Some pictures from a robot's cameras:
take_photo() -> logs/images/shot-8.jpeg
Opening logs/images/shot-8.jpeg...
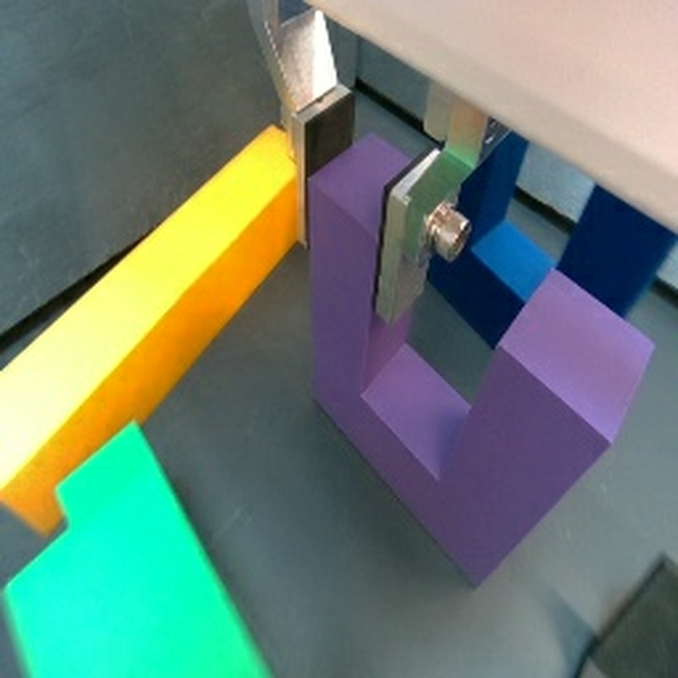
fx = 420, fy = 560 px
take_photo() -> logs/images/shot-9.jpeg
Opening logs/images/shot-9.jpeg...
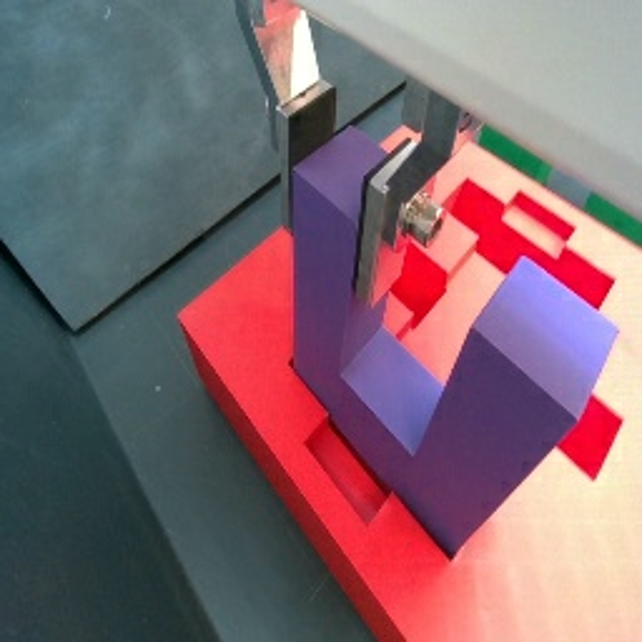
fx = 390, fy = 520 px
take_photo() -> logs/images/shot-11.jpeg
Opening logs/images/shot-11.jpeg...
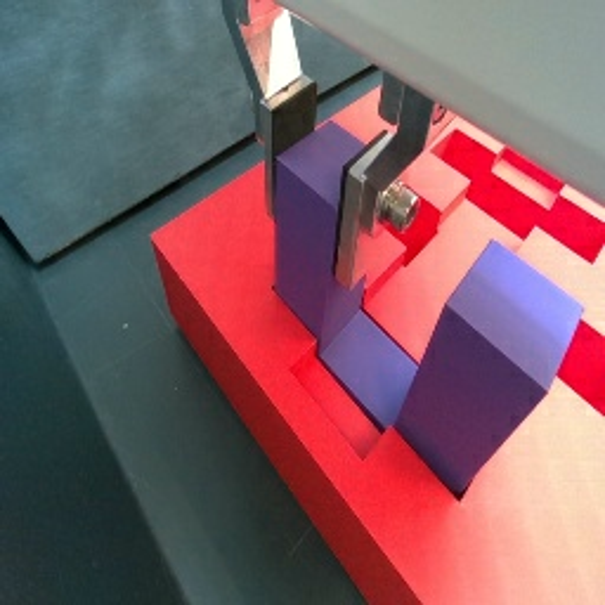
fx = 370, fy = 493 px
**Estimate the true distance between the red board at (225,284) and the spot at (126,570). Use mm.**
The Euclidean distance from the red board at (225,284) to the spot at (126,570) measures 96 millimetres.

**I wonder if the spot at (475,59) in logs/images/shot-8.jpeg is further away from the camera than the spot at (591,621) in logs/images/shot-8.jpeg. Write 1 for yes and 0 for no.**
0

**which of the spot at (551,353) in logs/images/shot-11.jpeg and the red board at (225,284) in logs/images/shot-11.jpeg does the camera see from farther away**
Of the pair the spot at (551,353) in logs/images/shot-11.jpeg and the red board at (225,284) in logs/images/shot-11.jpeg, the one farther out is the red board at (225,284) in logs/images/shot-11.jpeg.

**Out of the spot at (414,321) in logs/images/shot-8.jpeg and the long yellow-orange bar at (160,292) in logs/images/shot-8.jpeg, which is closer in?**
Weighing the spot at (414,321) in logs/images/shot-8.jpeg against the long yellow-orange bar at (160,292) in logs/images/shot-8.jpeg for camera distance, the nearer is the long yellow-orange bar at (160,292) in logs/images/shot-8.jpeg.

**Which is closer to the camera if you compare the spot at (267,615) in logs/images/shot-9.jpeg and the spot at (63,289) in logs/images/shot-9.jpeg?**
In the comparison between the spot at (267,615) in logs/images/shot-9.jpeg and the spot at (63,289) in logs/images/shot-9.jpeg, the closer to the camera is the spot at (267,615) in logs/images/shot-9.jpeg.

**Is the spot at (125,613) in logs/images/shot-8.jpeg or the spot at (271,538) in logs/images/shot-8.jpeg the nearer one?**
The nearer to the camera, of the spot at (125,613) in logs/images/shot-8.jpeg and the spot at (271,538) in logs/images/shot-8.jpeg, is the spot at (125,613) in logs/images/shot-8.jpeg.

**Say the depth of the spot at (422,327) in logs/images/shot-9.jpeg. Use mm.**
The spot at (422,327) in logs/images/shot-9.jpeg has a depth from the camera of 229 millimetres.

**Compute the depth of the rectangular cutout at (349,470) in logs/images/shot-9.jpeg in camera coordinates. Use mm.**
Relative to the camera, the rectangular cutout at (349,470) in logs/images/shot-9.jpeg sits at a depth of 197 millimetres.

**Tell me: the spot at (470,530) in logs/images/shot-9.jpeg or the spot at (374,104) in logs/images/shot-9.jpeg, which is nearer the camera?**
Between the spot at (470,530) in logs/images/shot-9.jpeg and the spot at (374,104) in logs/images/shot-9.jpeg, the one more in the foreground is the spot at (470,530) in logs/images/shot-9.jpeg.

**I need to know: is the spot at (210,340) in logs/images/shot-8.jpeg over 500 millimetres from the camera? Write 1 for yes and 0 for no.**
0

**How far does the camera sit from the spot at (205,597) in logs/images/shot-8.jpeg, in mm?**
The camera sees the spot at (205,597) in logs/images/shot-8.jpeg at a depth of 76 millimetres.

